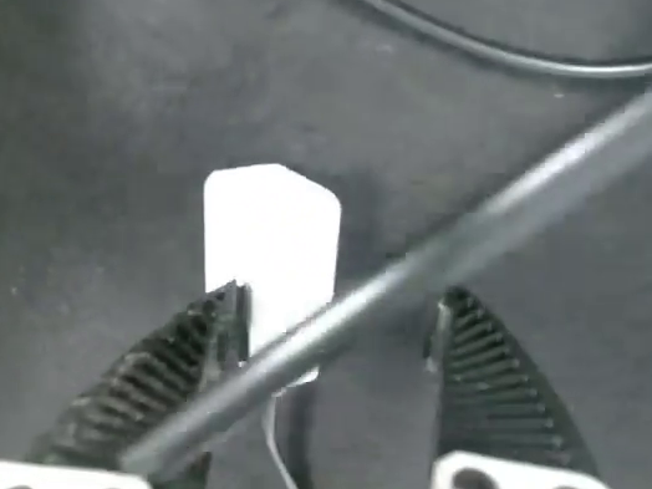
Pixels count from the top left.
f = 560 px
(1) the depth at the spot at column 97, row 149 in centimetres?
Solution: 13.4
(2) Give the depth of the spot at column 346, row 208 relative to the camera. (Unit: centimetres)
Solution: 14.3
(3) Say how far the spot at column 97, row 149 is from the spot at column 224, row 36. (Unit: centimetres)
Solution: 4.2
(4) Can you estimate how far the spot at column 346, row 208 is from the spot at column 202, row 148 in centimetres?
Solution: 3.9
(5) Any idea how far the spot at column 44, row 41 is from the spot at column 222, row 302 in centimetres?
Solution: 7.0
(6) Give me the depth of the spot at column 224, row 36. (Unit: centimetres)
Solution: 12.1
